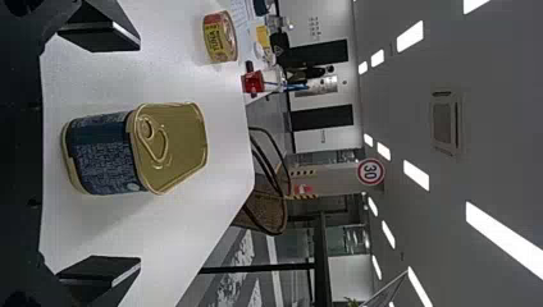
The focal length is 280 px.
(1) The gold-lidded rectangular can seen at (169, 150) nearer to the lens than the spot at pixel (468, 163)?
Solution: Yes
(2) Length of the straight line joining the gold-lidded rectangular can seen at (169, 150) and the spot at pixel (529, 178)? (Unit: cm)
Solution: Approx. 320.3 centimetres
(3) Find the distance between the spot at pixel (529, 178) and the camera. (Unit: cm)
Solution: Approx. 241.3 centimetres
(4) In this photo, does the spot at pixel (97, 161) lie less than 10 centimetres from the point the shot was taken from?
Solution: No
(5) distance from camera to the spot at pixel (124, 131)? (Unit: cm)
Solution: Approx. 15.4 centimetres
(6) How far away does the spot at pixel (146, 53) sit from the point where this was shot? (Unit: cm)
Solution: Approx. 26.0 centimetres
